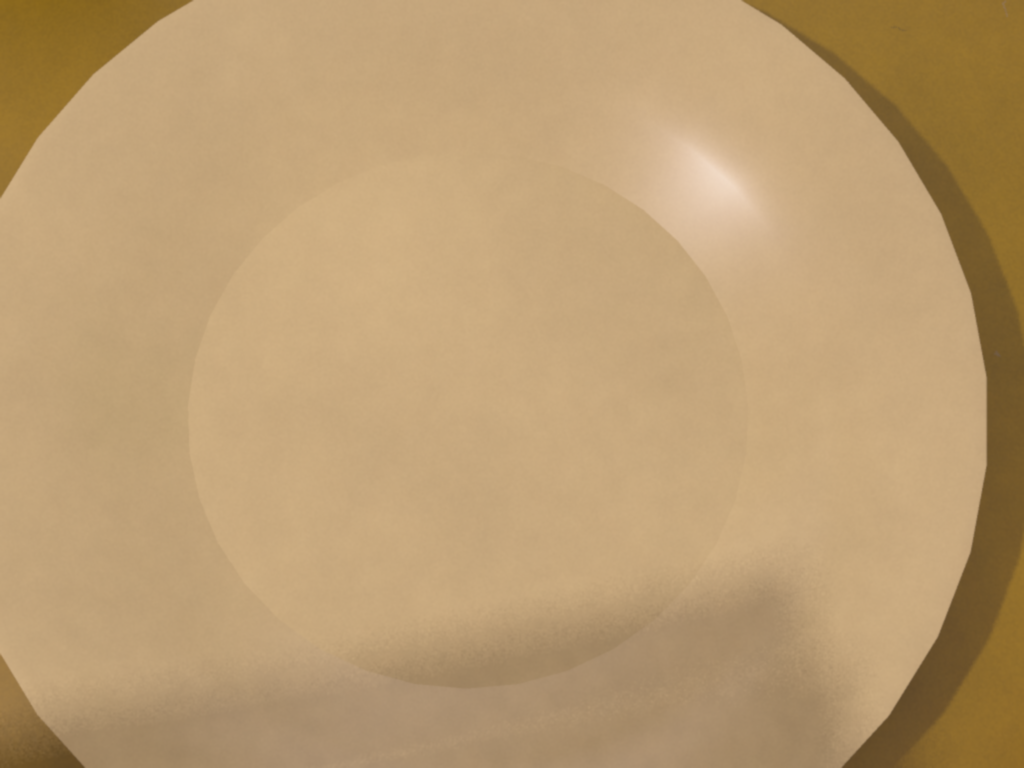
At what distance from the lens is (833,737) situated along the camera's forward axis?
0.296 m

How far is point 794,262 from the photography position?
0.337 m

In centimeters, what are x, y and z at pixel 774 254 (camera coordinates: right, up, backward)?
(5.4, 2.7, -33.9)

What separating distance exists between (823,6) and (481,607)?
0.512 ft

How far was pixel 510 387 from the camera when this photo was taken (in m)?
0.335

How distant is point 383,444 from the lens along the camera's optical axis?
33.1cm

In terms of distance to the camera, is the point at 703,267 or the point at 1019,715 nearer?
the point at 1019,715

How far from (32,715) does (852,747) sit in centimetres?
15.6

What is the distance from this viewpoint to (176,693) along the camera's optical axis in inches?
12.02

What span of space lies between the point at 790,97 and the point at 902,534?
0.093 metres

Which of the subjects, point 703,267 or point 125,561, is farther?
point 703,267

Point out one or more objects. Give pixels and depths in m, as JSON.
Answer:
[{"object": "plate", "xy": [477, 394], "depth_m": 0.335}]

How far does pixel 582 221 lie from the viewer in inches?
13.66

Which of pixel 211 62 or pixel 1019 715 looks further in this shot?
pixel 211 62

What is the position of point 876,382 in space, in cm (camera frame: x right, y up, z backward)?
(7.2, 0.0, -32.5)

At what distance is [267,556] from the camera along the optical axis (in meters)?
0.324

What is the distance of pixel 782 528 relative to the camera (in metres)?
0.323

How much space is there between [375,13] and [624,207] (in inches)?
2.62
